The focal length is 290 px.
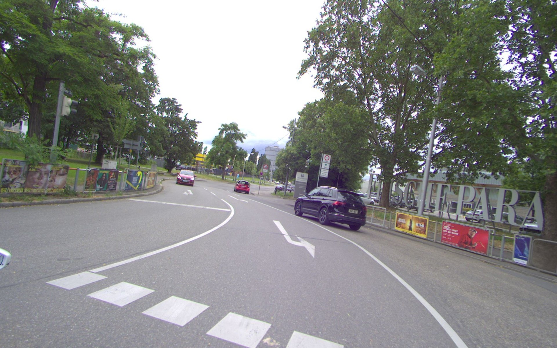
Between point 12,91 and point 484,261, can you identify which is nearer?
point 484,261

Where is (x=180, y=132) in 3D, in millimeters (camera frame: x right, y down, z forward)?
(-17352, -8318, 49803)

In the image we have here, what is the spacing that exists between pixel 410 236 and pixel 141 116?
1420 inches

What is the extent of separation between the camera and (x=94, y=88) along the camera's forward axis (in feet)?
43.0

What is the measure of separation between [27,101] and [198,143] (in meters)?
34.4

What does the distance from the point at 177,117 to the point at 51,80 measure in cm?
3374

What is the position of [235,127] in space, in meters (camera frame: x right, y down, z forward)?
(-9.76, -11.63, 63.93)

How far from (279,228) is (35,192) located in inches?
287

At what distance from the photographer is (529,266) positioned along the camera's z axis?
9.14 m

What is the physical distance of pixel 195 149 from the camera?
46760 mm

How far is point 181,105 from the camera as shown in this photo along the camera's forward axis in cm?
4720

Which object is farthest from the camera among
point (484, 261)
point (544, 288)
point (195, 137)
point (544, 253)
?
point (195, 137)

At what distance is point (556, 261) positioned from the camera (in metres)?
8.53

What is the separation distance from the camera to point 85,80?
13.3 meters

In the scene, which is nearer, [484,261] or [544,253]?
[544,253]

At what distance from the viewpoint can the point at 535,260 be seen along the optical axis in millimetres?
8991

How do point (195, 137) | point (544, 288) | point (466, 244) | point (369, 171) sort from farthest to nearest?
point (195, 137) > point (369, 171) > point (466, 244) > point (544, 288)

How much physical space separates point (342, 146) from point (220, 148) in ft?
151

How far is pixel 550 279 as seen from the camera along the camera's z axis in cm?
832

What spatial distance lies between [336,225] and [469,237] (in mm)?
5305

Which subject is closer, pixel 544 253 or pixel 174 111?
pixel 544 253

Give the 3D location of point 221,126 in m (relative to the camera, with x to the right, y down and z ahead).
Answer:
(-13.05, -12.01, 64.24)

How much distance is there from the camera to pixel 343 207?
37.7 ft
